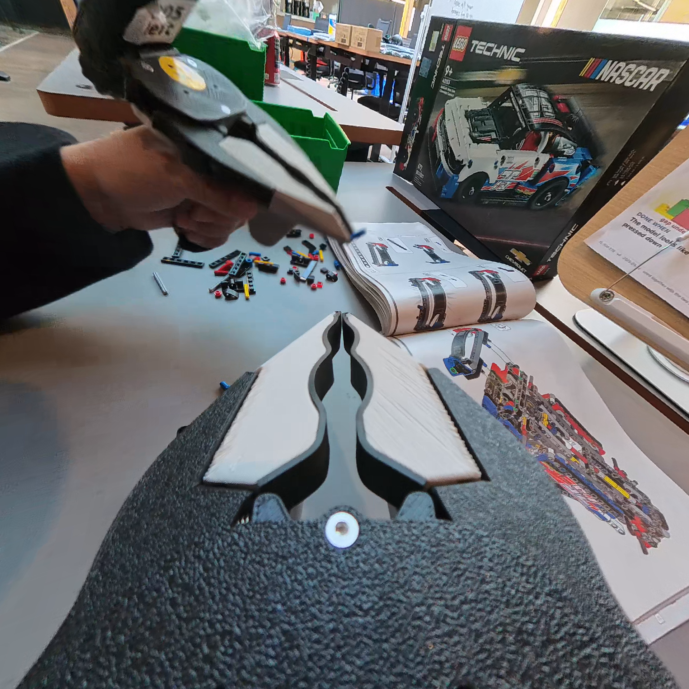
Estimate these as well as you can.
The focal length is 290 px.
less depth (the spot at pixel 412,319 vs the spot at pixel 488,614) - the spot at pixel 488,614
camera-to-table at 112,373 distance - 240 mm
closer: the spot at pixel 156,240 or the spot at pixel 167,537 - the spot at pixel 167,537
